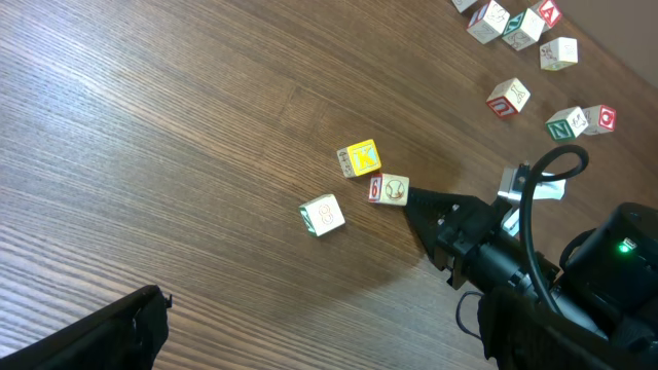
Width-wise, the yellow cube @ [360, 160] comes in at 4 cm.
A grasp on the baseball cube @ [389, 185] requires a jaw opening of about 4 cm.
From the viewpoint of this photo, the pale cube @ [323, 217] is 31 cm away.
